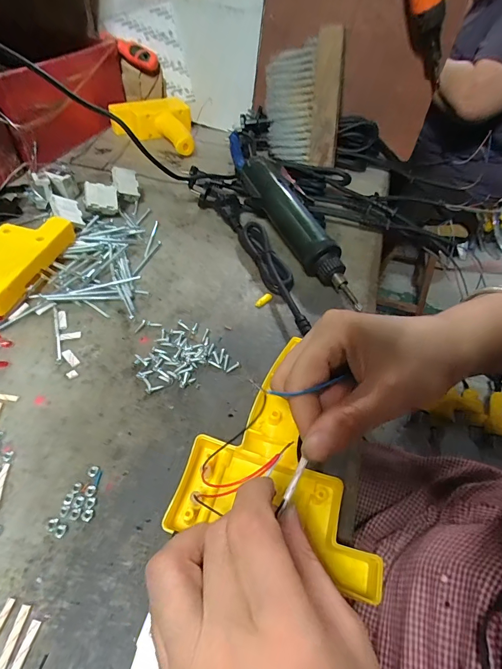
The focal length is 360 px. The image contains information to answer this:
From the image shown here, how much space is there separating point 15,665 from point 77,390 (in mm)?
166

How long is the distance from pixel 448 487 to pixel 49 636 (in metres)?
0.407

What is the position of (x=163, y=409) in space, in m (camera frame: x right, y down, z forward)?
(-0.069, 0.059, 0.287)

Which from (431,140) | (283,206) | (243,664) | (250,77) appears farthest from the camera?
(431,140)

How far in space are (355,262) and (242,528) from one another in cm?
36.5

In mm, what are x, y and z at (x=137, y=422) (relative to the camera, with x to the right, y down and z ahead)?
(-87, 67, 278)

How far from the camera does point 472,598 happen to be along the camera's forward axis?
0.274 meters

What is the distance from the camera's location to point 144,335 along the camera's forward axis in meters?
0.336

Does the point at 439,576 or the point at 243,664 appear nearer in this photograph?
the point at 243,664

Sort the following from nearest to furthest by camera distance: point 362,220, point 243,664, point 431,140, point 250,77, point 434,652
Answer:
1. point 243,664
2. point 434,652
3. point 362,220
4. point 250,77
5. point 431,140

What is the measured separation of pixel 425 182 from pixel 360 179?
0.112 m

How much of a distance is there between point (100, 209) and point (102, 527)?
1.165 feet

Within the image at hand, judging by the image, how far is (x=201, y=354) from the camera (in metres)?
0.320

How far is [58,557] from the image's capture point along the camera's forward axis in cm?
21.7

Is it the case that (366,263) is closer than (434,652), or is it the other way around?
(434,652)

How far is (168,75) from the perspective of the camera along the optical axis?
64.4cm

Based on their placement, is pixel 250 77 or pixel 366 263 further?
pixel 250 77

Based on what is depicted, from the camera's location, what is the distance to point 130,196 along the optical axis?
0.470 meters

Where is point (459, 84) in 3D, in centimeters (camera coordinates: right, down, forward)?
(45.2, -54.1, 79.0)

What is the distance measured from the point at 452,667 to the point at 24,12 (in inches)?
39.25

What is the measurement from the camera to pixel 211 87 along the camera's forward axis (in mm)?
630

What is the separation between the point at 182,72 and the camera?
63.1 centimetres

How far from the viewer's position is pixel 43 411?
0.916ft
